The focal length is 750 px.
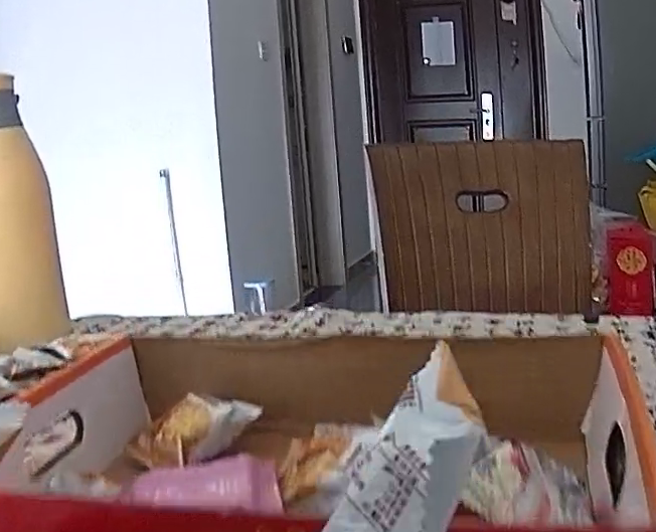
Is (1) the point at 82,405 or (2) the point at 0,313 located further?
(2) the point at 0,313

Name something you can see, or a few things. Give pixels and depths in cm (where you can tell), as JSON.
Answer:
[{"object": "pink pack", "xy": [205, 487]}, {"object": "brown chair", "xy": [482, 240], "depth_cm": 126.5}]

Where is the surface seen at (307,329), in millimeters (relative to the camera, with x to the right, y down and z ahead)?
(-20, 62, 737)

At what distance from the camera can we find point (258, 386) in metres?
0.48

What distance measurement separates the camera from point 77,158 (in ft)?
10.06

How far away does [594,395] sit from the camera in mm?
429

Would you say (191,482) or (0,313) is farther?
(0,313)

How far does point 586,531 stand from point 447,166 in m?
1.11

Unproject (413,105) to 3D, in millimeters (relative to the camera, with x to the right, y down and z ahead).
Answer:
(542, -1061, 4805)

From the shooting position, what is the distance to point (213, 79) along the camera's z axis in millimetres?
2873

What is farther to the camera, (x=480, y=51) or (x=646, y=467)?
(x=480, y=51)

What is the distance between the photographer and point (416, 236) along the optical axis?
1267 mm

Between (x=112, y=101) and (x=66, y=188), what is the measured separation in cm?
43.5

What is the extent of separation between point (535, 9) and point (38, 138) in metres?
3.08

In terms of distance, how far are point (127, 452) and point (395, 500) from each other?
392 millimetres

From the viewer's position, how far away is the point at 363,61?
15.872ft

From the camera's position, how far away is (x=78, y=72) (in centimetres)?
298.8

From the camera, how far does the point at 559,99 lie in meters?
4.51
